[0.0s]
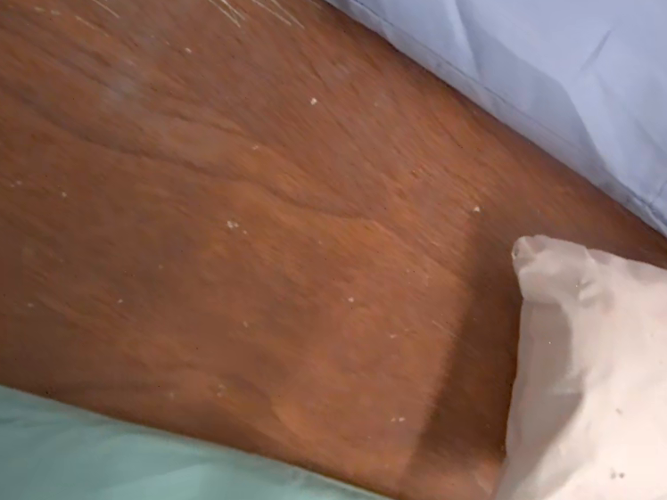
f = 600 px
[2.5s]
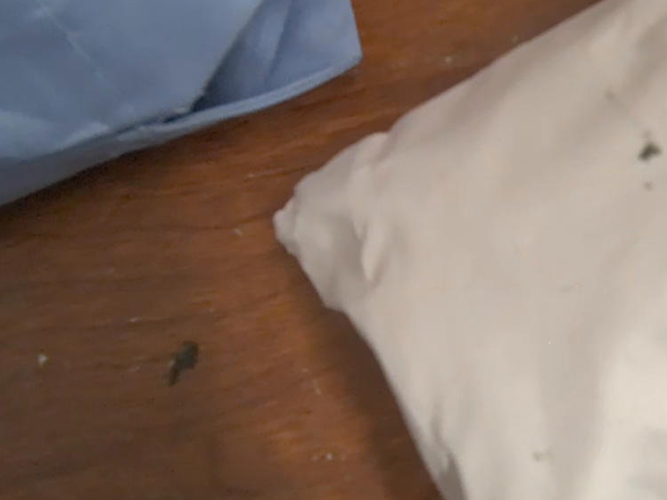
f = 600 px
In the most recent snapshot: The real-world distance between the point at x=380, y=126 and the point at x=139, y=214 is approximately 5 cm.
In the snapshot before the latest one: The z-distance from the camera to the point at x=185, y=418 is 18 cm.
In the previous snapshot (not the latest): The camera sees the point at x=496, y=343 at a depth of 18 cm.
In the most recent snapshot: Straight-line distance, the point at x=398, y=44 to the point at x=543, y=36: 3 cm.
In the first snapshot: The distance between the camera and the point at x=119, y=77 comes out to 20 cm.
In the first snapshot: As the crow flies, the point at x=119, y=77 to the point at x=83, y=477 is 10 cm.
